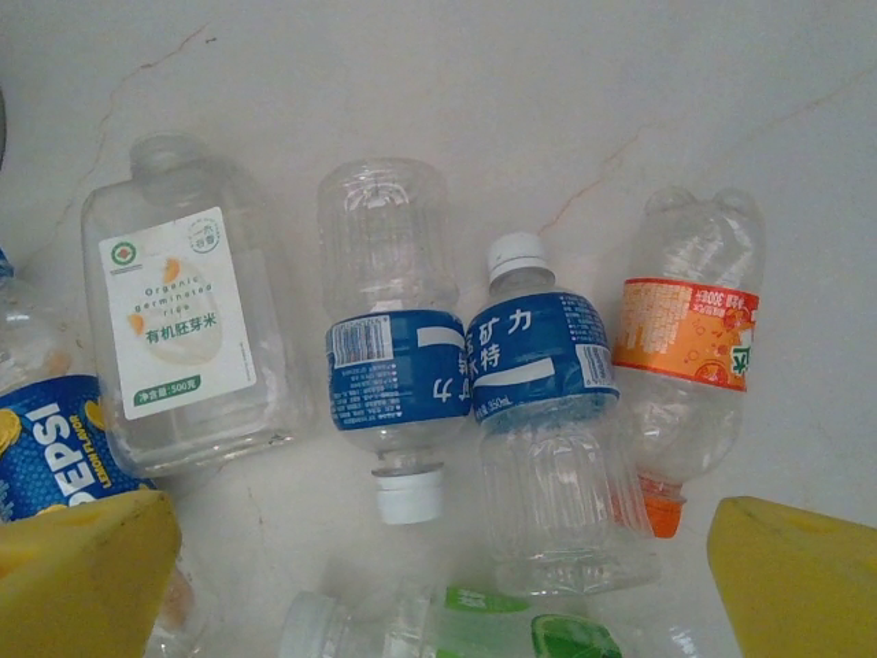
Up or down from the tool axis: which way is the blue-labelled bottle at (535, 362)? Down.
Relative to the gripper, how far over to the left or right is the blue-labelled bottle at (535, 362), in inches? Right: 1.5 inches.
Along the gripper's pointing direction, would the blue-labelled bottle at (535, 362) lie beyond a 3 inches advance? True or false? True.
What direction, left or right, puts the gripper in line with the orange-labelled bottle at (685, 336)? Right.
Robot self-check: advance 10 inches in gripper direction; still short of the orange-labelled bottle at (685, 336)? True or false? False.
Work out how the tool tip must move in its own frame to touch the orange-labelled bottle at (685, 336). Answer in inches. Right: 4.1 inches, down: 1.3 inches, forward: 5.3 inches.
